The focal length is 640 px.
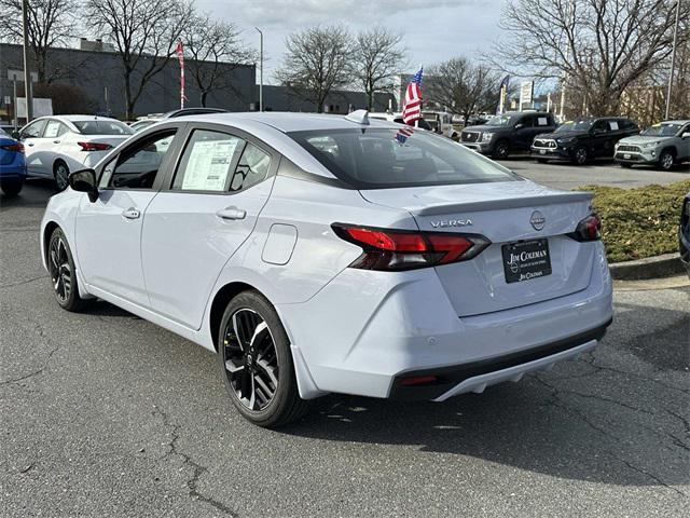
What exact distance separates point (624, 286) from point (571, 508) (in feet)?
13.7

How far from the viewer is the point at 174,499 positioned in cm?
274

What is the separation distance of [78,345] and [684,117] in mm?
37723

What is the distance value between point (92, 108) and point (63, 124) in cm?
4144

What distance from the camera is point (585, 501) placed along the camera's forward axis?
276cm

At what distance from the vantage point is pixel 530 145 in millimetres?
26250

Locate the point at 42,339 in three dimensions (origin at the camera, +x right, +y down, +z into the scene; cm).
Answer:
(-220, 59, 470)

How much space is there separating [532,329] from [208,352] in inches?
93.5

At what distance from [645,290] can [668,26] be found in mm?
31579

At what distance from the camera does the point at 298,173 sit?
3.25 m

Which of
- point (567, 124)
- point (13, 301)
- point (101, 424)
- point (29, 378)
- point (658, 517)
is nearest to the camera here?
point (658, 517)

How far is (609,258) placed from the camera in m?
6.75

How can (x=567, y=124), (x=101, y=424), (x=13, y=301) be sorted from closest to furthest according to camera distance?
(x=101, y=424)
(x=13, y=301)
(x=567, y=124)

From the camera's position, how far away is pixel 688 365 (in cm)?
438

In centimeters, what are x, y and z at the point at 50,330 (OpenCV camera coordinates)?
(-224, 54, 489)

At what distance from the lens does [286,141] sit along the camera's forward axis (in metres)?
3.44

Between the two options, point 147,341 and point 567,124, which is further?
point 567,124

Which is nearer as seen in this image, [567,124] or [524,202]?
[524,202]

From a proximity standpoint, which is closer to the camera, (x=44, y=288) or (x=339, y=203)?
(x=339, y=203)

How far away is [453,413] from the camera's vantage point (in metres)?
3.59

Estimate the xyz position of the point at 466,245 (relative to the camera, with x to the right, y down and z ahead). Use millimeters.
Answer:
(525, -58, 2791)

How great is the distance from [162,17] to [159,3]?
50.3 inches

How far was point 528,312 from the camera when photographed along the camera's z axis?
299cm
